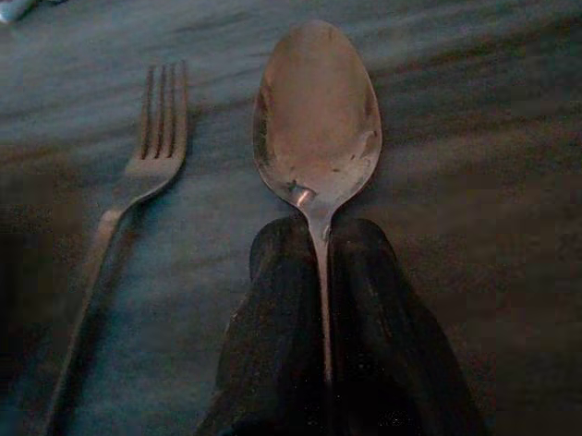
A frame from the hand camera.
[request] Any spoon in view? Reply YES or NO.
[reply] YES
[request] For this image, is point [389, 14] less than 30cm away from the camera? Reply YES or NO.
[reply] YES
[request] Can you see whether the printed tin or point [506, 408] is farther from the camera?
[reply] No printed tin in view
